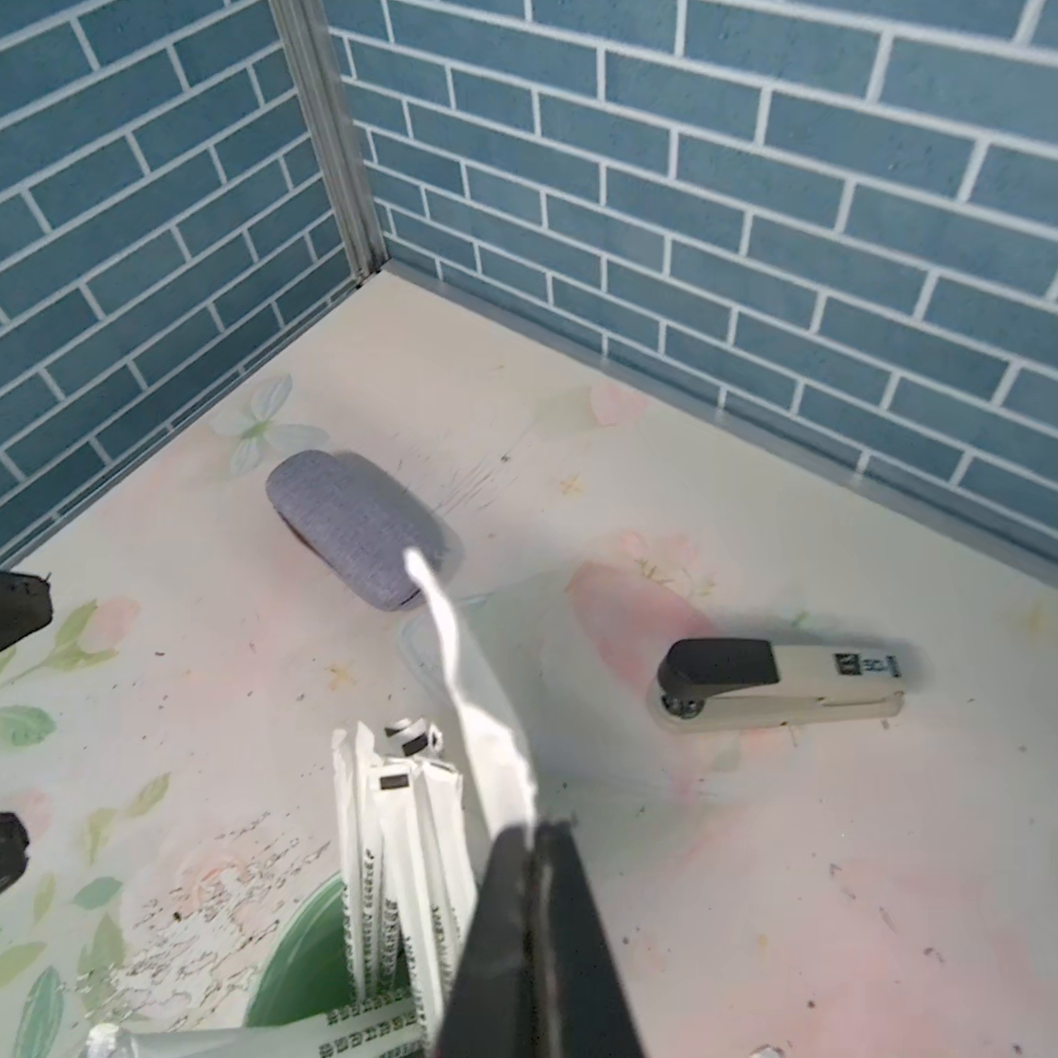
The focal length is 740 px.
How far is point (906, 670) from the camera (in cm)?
48.3
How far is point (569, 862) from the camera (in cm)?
8.6
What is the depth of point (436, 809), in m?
0.260
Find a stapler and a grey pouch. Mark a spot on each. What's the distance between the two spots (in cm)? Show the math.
Stapler: at (726, 682), depth ≈ 43.1 cm
Grey pouch: at (341, 501), depth ≈ 55.8 cm
Difference across the image ≈ 26.9 cm
Depth difference = 55.8 − 43.1 = 12.7 cm
Distance = √(difference across the image² + depth difference²) = √(26.9² + 12.7²) = 29.7 cm
